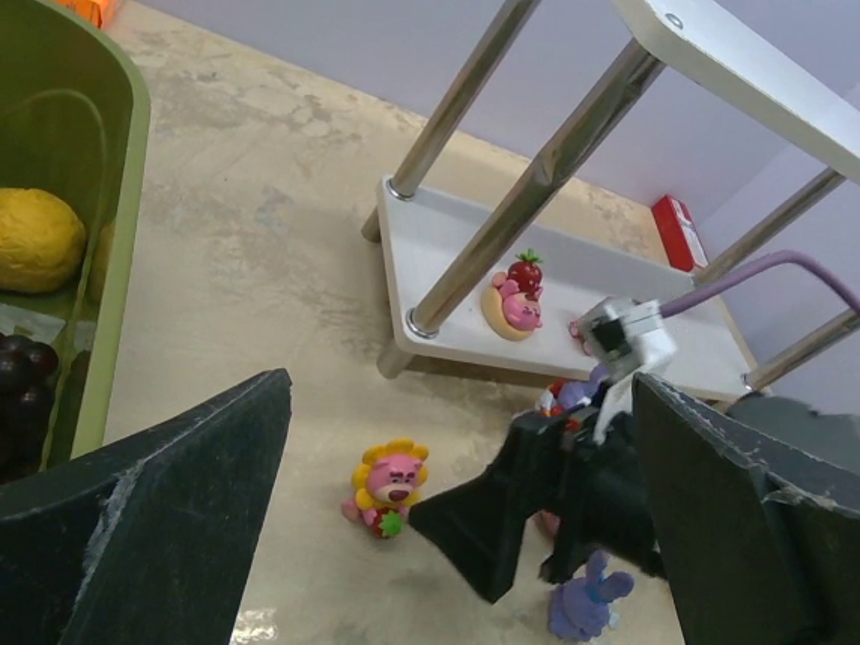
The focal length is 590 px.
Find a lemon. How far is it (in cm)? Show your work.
Location: (41, 232)
Opposite edges: (42, 191), (42, 292)
Size in the image = 292 − 191 = 101 px
Actual size ≈ 6.0 cm
Distance = focal length × actual size / size in the image = 590 × 6.0 / 101 = 35.0 cm
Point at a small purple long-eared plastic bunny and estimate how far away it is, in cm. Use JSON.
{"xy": [579, 608], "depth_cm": 42.0}
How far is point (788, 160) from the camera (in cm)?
101.8
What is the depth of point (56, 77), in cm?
33.8
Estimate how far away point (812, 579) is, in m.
0.067
